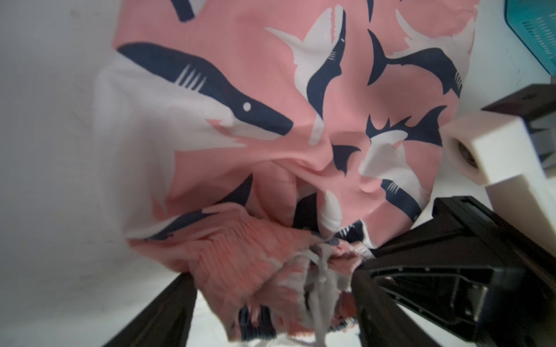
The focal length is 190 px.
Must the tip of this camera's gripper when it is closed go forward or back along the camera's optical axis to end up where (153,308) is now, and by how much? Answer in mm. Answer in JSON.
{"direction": "back", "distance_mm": 26}

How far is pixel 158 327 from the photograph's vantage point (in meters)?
0.066

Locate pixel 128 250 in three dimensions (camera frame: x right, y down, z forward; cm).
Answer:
(-7.9, 4.1, 10.5)

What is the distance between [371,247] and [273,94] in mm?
126

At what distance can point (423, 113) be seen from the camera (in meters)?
0.176

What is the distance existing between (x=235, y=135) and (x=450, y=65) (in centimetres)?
21.5

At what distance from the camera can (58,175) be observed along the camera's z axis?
0.093m

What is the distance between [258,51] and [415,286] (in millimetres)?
177

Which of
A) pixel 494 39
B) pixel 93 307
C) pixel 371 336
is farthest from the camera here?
pixel 494 39

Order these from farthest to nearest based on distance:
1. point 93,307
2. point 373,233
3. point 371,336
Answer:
point 373,233, point 93,307, point 371,336

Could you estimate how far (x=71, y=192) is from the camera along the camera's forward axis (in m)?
0.095

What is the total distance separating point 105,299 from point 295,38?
0.577 ft

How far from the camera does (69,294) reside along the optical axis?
0.096 metres

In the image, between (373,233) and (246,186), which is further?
(373,233)

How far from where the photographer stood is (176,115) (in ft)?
0.302

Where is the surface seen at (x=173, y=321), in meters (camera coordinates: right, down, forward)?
(-0.040, 0.055, 0.076)

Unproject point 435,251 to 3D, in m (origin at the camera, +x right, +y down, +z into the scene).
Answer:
(0.108, 0.051, 0.131)

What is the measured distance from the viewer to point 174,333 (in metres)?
0.078

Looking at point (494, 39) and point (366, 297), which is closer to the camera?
point (366, 297)

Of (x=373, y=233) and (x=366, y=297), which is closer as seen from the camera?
(x=366, y=297)

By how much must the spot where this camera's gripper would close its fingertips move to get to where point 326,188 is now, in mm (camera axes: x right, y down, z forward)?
(32, -39, 30)

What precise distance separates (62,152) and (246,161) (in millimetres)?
87

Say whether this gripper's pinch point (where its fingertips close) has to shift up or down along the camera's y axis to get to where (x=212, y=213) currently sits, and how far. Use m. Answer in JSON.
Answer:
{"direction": "up", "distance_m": 0.031}

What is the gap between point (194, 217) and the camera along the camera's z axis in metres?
0.091

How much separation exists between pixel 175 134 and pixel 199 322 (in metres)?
0.110

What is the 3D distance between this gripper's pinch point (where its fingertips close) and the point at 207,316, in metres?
0.064

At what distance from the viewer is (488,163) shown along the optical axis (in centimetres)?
8.6
